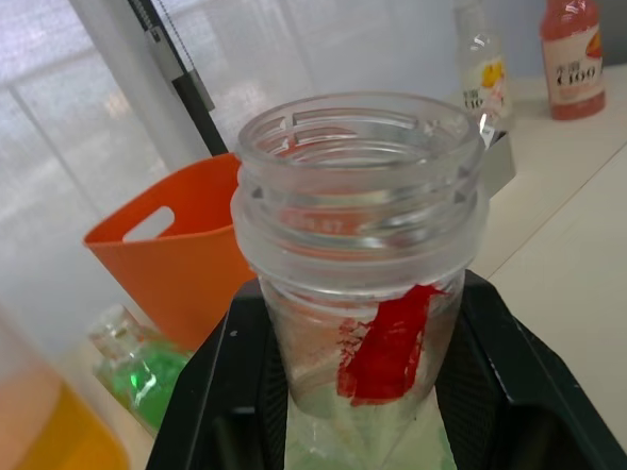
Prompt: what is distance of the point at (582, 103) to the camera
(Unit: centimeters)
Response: 52.5

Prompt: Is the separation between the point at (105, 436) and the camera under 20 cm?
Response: nope

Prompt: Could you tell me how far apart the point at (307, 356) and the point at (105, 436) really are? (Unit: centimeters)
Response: 33.8

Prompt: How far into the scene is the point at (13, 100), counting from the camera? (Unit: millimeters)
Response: 583

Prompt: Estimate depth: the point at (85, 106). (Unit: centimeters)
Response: 63.0

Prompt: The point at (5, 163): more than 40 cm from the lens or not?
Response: yep

